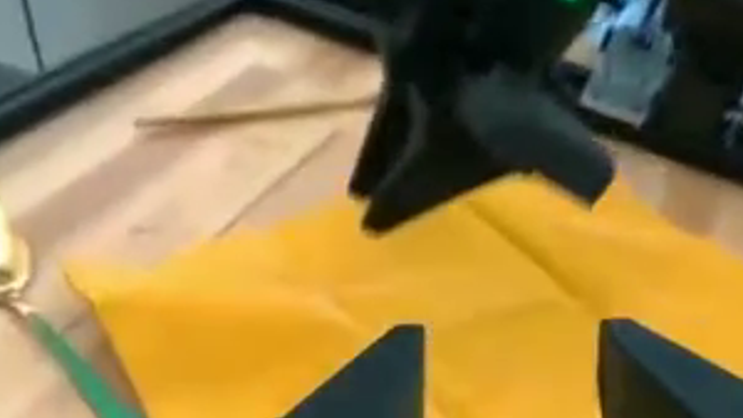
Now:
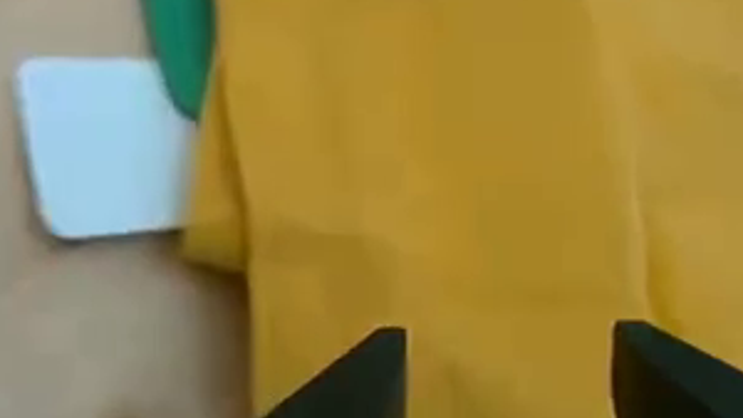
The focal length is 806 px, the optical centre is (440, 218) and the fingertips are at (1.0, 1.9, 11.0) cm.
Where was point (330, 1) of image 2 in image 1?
[217, 417]
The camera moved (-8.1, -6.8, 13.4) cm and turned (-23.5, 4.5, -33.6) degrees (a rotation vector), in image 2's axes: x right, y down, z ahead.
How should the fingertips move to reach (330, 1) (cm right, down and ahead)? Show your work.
In image 1: (217, 417)
Lens distortion: small
With the camera's turn undone = (217, 417) rotated by (23.5, -4.5, 33.6) degrees = (166, -83)
Shift in x = 166 - 330 = -164 px
Pixels from centre = 166 - 440 = -274 px
Depth = (focal length * move right - pixels from centre * move ahead) / shift = (806 * (-8.1) - (-274) * 13.4) / (-164) = (-6528.6 - (-3671.6)) / (-164) = -2857 / (-164) = 17.4 cm
Right of the camera = (x - centre x) * depth / focal length = (330 - 440) * 17.4 / 806 = -2.4 cm
Down from the camera = (y - centre y) * depth / focal length = (1 - 218) * 17.4 / 806 = -4.7 cm
From the fingertips = (right, down, depth) - fingertips = (-2.4, -4.7, 17.4) - (1.0, 1.9, 11.0) = (-3.4, -6.6, 6.4) cm
Between the fingers? no
